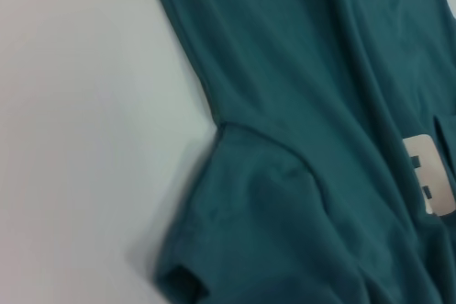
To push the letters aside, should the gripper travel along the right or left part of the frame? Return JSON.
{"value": "right"}

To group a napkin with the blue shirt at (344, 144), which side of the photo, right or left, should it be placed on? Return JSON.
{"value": "right"}

